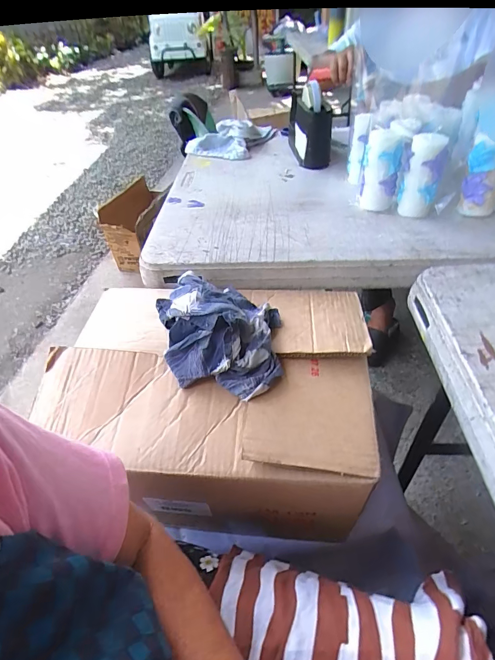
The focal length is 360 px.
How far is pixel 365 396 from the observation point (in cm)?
38.3

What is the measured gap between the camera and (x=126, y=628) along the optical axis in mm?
182

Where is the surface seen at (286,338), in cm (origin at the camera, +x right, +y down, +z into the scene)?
(4.7, 1.0, 43.0)

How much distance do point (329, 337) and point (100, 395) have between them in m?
0.265

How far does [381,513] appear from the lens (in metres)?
0.498

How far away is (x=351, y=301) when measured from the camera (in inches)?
19.03

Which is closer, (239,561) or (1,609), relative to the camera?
(1,609)

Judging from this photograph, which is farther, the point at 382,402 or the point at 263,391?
the point at 382,402

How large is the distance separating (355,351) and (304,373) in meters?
0.061

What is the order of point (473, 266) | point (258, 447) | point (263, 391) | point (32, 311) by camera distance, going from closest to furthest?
point (258, 447)
point (263, 391)
point (473, 266)
point (32, 311)

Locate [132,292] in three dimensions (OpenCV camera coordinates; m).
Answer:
(-0.163, -0.053, 0.515)

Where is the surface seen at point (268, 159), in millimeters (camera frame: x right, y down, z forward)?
(46, -374, 793)

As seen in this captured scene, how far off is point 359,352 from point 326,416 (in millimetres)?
87

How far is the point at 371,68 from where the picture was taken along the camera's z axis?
837mm

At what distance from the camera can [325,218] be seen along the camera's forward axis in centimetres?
57.6

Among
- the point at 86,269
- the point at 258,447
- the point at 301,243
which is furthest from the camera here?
the point at 86,269

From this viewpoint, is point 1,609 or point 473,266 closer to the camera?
point 1,609

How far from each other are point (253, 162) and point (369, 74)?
347 mm

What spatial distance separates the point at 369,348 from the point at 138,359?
264 millimetres

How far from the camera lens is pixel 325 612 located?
1.000ft

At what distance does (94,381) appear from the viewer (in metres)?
0.401

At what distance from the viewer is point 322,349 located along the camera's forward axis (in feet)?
1.334

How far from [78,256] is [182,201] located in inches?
70.28
